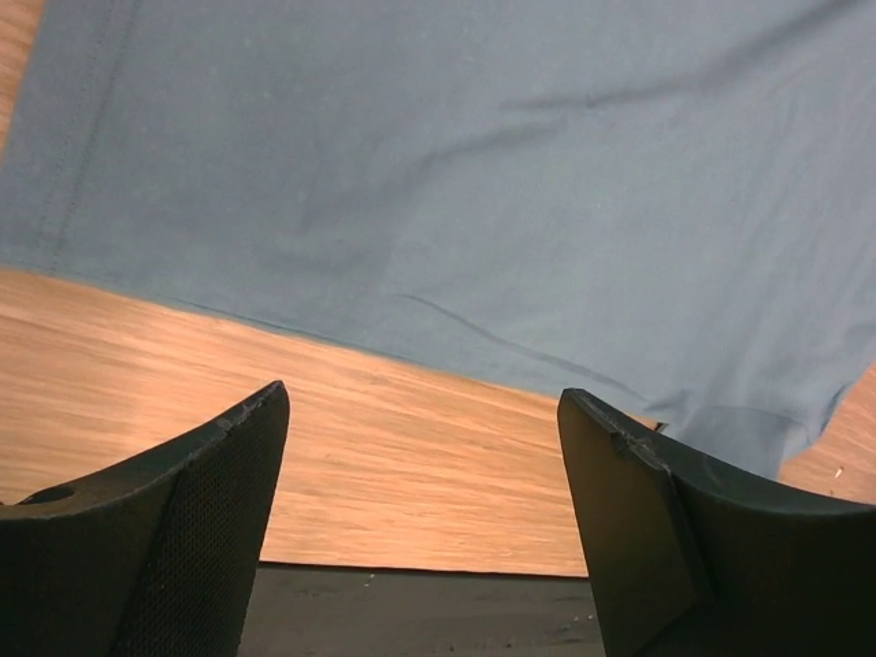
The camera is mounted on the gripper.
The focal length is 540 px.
my fingertips and the cloth at (612,199): how far apart?
Answer:
Right now, the cloth at (612,199) is 7.9 in from the gripper tips.
